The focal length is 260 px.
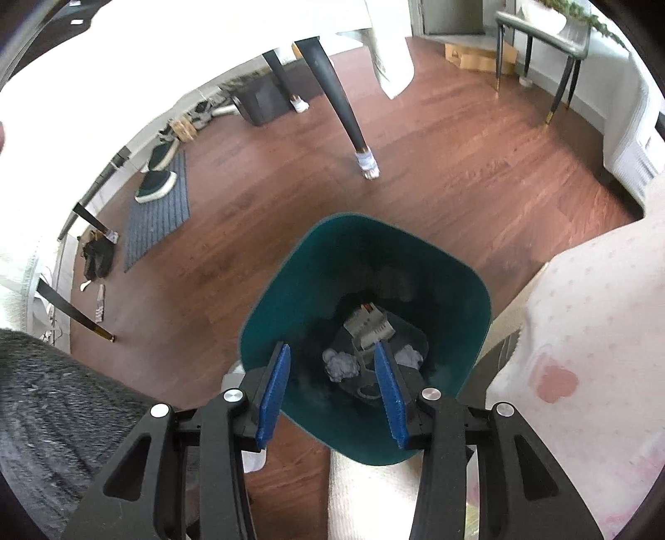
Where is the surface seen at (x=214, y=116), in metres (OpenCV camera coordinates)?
(-0.668, -0.931, 1.120)

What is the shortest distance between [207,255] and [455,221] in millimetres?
697

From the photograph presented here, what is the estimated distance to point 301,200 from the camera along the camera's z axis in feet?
2.270

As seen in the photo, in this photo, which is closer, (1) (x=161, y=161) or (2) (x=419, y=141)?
(2) (x=419, y=141)

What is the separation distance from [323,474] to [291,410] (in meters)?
0.332

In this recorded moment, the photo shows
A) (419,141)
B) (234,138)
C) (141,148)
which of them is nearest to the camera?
(419,141)

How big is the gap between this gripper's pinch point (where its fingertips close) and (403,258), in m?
0.210

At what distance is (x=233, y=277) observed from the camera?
649 mm

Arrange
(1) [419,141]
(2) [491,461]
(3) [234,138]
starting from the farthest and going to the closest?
(3) [234,138], (1) [419,141], (2) [491,461]

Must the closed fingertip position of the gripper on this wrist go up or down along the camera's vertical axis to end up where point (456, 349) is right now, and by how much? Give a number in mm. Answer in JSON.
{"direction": "down", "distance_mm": 50}

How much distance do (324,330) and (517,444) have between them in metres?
0.433

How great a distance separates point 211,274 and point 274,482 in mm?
570

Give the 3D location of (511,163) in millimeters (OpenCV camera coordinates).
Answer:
(566, -368, 595)

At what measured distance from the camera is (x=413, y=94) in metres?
0.814

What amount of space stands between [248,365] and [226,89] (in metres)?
1.033

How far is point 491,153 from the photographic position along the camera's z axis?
623 mm

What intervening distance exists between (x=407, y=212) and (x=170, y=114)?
58.94 inches

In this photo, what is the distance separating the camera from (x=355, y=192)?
662 mm

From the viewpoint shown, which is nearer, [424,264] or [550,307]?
[550,307]

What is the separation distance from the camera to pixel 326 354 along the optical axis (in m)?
0.497

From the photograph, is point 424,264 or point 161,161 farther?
point 161,161

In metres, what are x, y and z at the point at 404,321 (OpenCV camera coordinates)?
(0.144, 0.082, 0.489)

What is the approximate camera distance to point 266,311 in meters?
0.288

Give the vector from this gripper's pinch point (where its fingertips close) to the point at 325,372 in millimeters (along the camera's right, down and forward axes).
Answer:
(-14, 145, 351)

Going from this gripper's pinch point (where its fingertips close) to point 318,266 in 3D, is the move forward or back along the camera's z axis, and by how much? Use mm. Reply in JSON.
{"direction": "forward", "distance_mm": 211}

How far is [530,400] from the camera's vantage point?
0.102 m

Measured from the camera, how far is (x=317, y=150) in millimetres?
765
